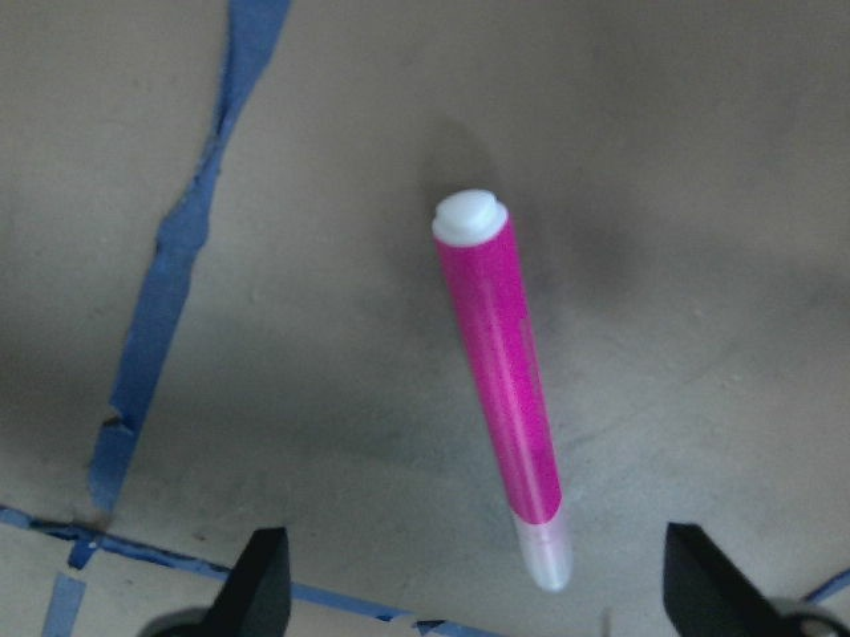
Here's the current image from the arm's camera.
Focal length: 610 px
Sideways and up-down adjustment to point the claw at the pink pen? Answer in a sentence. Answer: To center the pink pen on the tool axis, the gripper moves 0 inches right and 2 inches up.
